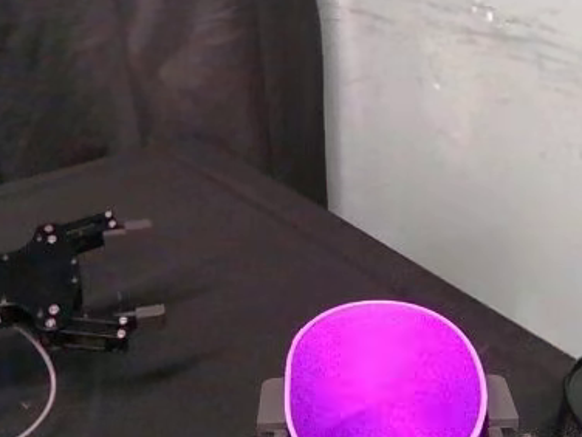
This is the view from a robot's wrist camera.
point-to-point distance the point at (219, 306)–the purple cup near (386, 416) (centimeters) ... 40.2
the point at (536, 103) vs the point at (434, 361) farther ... point at (536, 103)
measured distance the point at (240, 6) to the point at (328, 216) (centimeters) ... 37.2
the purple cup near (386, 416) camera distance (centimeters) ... 17.3
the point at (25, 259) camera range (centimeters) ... 42.1
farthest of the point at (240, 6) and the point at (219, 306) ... point at (240, 6)
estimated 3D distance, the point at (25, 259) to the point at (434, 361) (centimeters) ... 33.5
